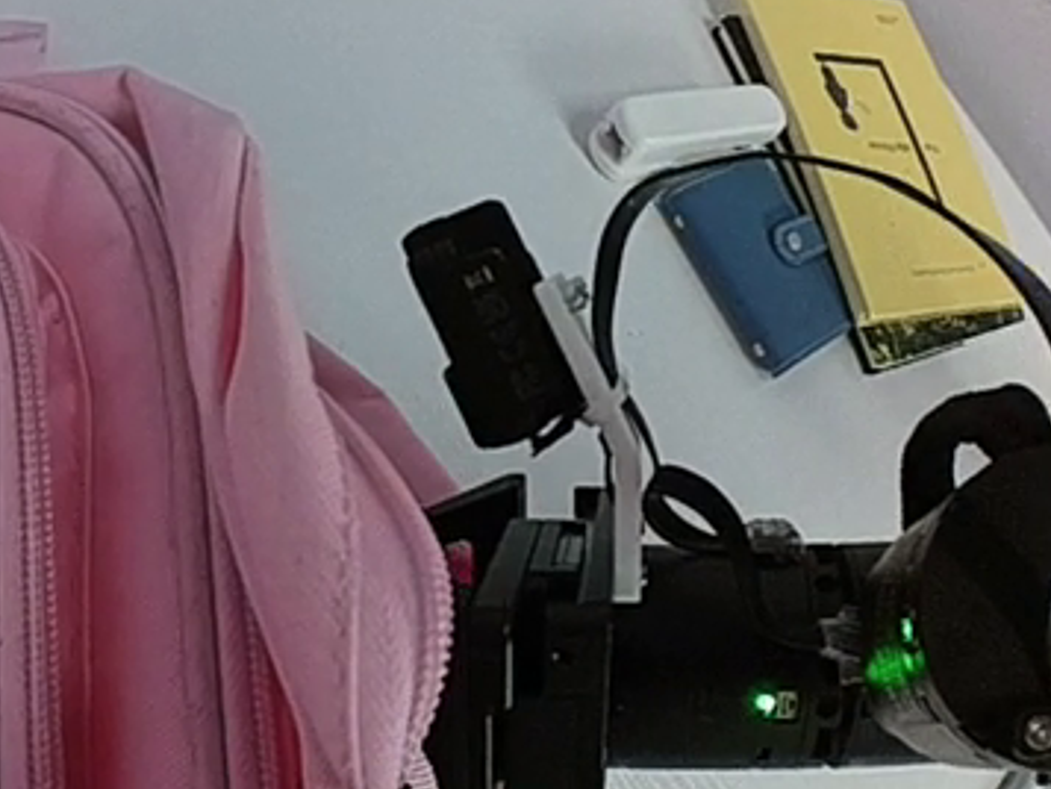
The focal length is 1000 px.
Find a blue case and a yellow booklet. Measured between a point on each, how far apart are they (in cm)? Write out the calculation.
Blue case: pixel (755, 245), depth ≈ 46.9 cm
Yellow booklet: pixel (855, 72), depth ≈ 53.2 cm
Offset across the image ≈ 14.3 cm
Depth offset = 53.2 - 46.9 = 6.3 cm
Straight-line distance = √(offset across the image² + depth offset²) = √(14.3² + 6.3²) = 15.6 cm
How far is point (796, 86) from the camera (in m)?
0.511
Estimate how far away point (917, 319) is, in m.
0.482
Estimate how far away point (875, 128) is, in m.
0.519
